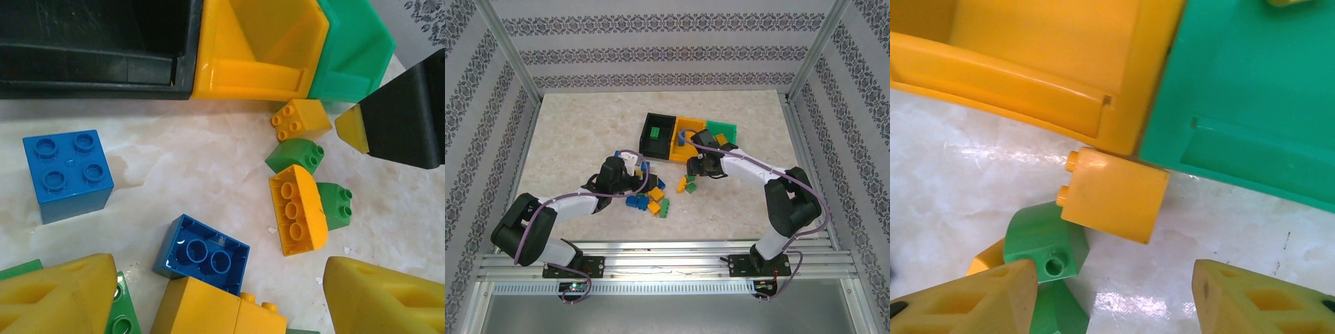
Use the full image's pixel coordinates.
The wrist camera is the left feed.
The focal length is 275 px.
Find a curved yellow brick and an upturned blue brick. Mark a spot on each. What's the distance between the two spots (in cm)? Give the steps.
Curved yellow brick: at (298, 211), depth: about 20.3 cm
Upturned blue brick: at (201, 254), depth: about 15.7 cm
Gap across the image: about 7.1 cm
Depth gap = 20.3 - 15.7 = 4.6 cm
Straight-line distance = sqrt(gap across the image^2 + depth gap^2) = sqrt(7.1^2 + 4.6^2) = 8.5 cm
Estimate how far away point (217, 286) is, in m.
0.160
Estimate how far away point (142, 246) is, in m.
0.162
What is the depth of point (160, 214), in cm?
17.5
